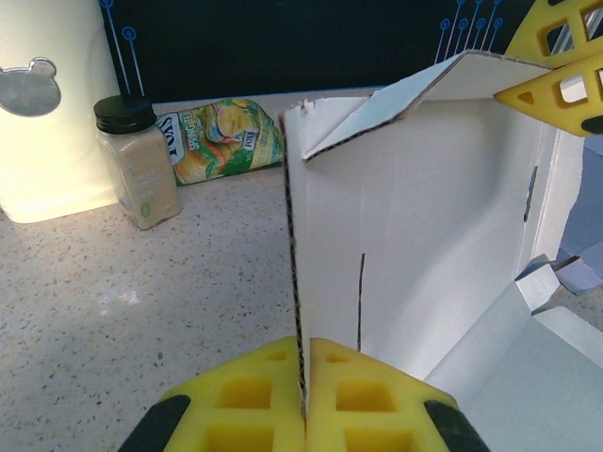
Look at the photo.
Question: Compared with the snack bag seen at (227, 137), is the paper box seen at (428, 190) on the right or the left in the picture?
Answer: Right

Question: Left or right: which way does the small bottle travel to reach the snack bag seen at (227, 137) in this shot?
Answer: Right

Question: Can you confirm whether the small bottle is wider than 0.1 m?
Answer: No

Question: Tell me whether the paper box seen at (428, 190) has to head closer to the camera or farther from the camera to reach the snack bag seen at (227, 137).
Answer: Farther

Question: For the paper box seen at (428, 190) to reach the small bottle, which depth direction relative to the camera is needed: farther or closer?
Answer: Farther

